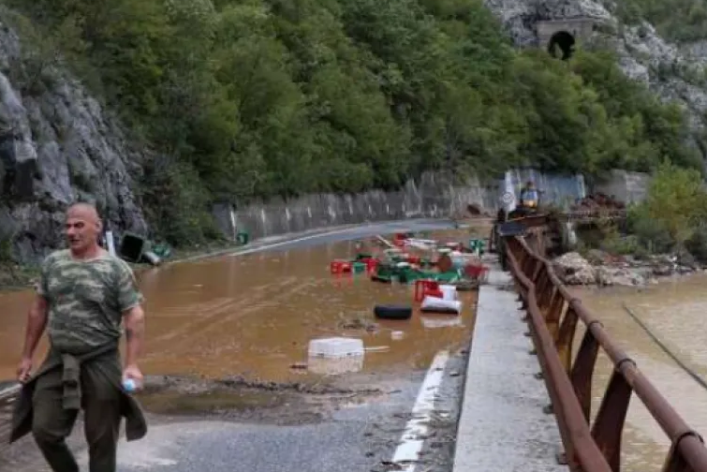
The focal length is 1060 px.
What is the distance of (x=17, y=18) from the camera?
1125 inches

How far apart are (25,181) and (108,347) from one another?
18602 mm

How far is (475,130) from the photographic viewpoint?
256ft

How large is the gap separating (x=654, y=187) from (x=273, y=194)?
16.8 m

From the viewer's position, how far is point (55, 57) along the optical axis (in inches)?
1129

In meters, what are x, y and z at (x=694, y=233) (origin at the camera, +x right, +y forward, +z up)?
(14.74, 46.57, 0.12)

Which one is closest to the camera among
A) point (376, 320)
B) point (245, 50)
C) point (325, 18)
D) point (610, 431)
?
point (610, 431)

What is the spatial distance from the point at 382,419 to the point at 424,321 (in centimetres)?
775

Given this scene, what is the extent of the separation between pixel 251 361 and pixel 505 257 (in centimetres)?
1501

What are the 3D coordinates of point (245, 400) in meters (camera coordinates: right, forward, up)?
(-1.02, 10.02, -1.55)

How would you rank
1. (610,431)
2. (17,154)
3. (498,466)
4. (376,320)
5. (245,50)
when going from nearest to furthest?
(610,431), (498,466), (376,320), (17,154), (245,50)

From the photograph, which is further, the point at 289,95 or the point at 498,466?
the point at 289,95

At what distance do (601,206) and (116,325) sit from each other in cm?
4568

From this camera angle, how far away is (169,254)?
98.3 ft

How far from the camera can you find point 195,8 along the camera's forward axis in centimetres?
3870

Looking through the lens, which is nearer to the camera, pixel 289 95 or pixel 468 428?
pixel 468 428

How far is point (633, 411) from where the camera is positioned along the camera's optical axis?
12.0 m

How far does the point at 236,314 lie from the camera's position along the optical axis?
17354 mm

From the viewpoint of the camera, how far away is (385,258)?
27764 mm

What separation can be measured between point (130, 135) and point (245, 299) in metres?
15.9

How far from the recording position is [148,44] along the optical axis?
3578cm

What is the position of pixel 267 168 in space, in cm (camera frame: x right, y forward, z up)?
(-361, 4409, 284)
